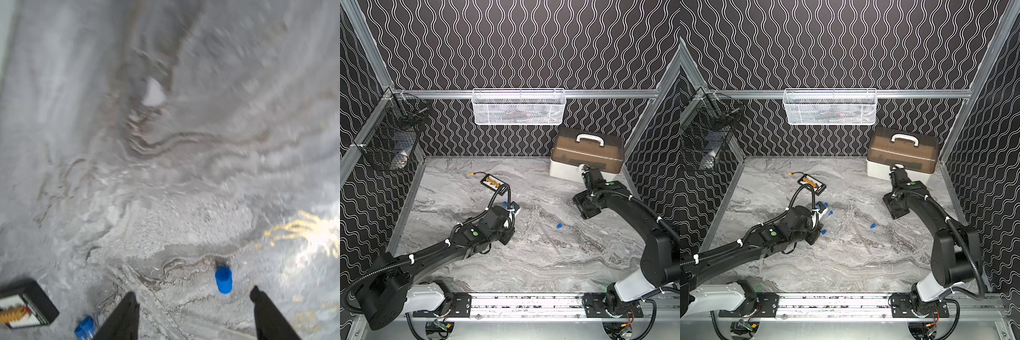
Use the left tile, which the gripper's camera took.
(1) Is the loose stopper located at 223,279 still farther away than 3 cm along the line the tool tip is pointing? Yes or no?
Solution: yes
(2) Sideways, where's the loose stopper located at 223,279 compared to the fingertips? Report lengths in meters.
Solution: 0.021 right
